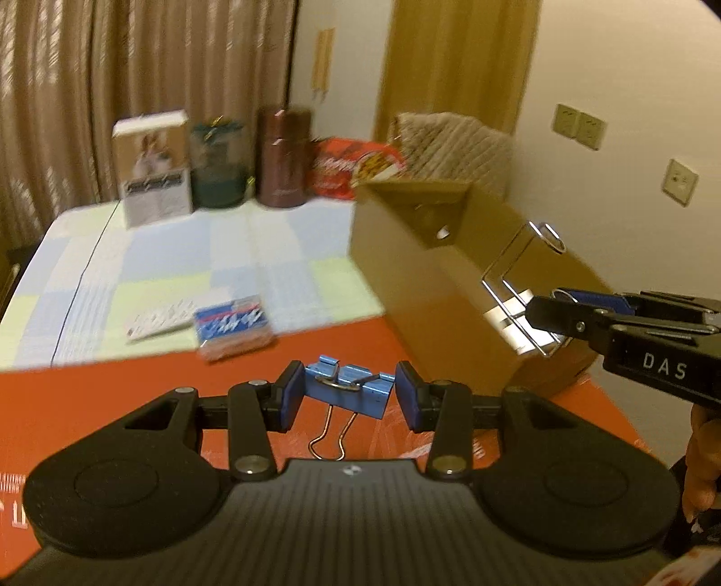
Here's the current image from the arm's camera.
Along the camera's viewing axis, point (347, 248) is 550 mm out.
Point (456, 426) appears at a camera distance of 75 mm.
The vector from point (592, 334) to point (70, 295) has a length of 574 mm.
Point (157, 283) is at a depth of 417 mm.
